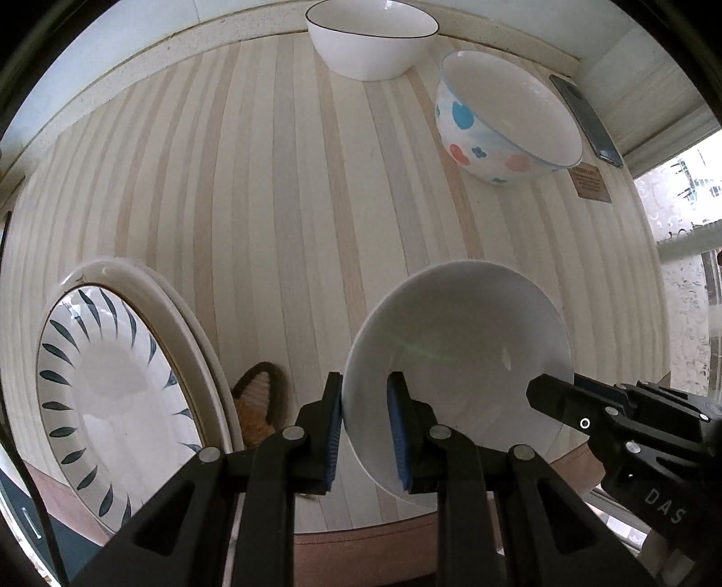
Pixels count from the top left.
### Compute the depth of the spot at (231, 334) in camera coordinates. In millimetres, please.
Maybe 170mm.

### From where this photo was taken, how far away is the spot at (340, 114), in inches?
Its depth is about 7.8in.

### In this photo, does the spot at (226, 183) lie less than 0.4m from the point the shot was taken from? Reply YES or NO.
YES

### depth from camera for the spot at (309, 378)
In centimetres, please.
17.3cm from the camera.

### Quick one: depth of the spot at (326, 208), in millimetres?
Maybe 187mm.

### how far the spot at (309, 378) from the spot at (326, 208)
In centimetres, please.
Just about 11.7cm.

